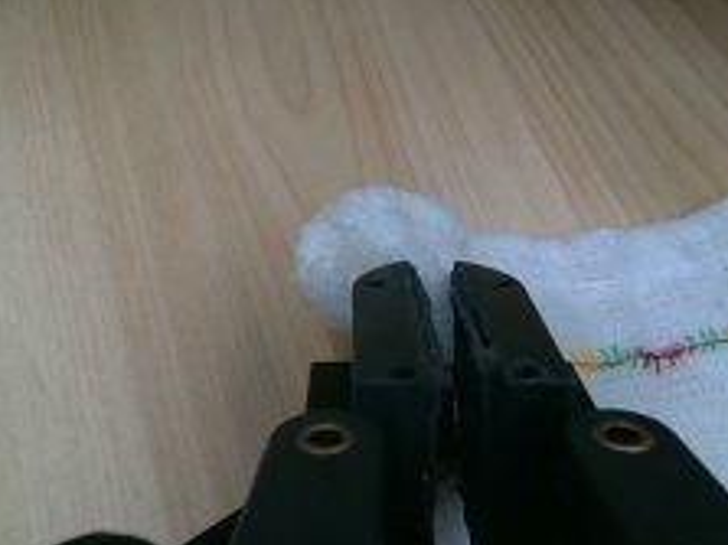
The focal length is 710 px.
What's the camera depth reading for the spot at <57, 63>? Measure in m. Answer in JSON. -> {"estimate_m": 0.144}
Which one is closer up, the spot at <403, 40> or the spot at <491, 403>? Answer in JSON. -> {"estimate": "spot at <491, 403>"}
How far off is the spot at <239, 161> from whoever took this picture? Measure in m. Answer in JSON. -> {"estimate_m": 0.141}
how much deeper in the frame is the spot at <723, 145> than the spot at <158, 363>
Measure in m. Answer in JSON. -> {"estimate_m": 0.039}
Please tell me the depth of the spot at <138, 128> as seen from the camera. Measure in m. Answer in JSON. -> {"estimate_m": 0.140}
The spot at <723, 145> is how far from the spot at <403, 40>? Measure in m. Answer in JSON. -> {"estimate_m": 0.077}
